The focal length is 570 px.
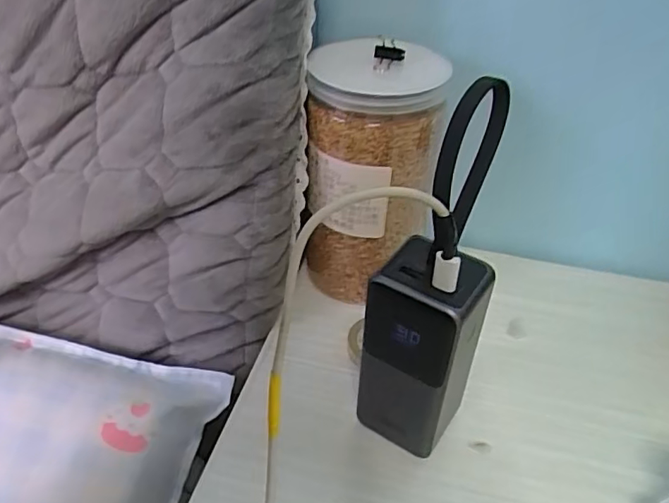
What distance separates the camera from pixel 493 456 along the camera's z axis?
359mm

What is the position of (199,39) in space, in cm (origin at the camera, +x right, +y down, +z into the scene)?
(-8.2, -12.8, 34.2)

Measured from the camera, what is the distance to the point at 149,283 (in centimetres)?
43.3

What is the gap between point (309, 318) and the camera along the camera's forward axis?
44.4cm

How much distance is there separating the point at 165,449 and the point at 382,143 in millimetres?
253

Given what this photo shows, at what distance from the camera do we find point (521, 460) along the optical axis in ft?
1.18

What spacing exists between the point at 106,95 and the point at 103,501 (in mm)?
264

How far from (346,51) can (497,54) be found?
0.18 metres

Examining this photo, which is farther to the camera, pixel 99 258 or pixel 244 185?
pixel 99 258

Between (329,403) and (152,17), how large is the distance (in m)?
0.27

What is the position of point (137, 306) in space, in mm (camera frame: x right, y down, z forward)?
(-155, 44, 445)

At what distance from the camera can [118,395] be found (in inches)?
15.87

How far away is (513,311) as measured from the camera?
1.491ft

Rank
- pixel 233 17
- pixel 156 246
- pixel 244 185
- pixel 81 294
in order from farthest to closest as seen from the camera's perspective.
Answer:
pixel 81 294, pixel 156 246, pixel 244 185, pixel 233 17

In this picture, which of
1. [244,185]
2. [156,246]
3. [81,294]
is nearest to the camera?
[244,185]

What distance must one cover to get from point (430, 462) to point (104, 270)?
0.28 m

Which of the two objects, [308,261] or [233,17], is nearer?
[233,17]

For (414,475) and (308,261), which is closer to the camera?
(414,475)

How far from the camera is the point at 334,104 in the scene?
1.191 feet

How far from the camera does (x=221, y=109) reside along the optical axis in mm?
353

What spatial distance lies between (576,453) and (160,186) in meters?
0.32

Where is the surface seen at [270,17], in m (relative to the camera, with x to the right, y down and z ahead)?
(-0.038, -0.138, 0.334)

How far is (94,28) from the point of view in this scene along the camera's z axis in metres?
0.35
